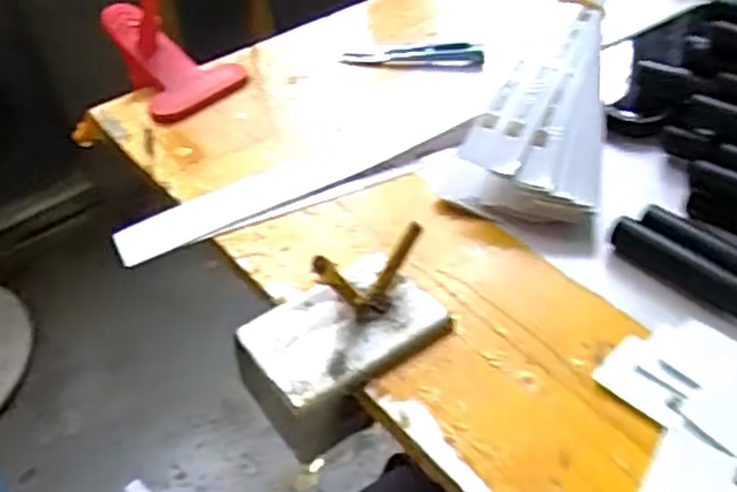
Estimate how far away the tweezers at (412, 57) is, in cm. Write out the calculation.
Edge pixels: (341, 55), (485, 55)
True size across the line of sight ≈ 10.2 cm
Size in pixels = 485 - 341 = 144 px
Focal length ≈ 760 px
Depth = focal length * true size / size in pixels = 760 * 10.2 / 144 = 53.8 cm
